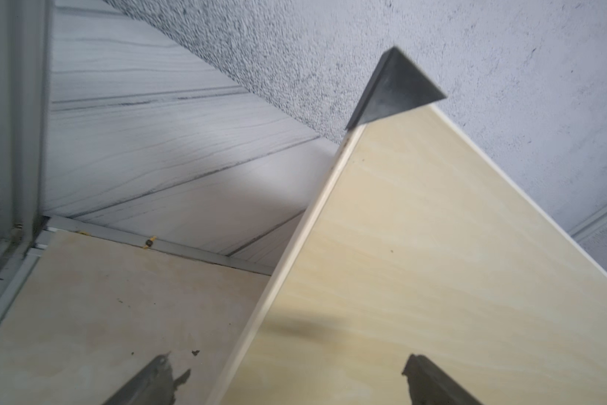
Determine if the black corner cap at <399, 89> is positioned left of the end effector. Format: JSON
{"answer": false}
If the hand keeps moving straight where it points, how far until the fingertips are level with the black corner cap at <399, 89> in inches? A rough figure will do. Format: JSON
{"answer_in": 2}
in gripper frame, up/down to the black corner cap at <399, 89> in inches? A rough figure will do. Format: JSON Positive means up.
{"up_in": 3}
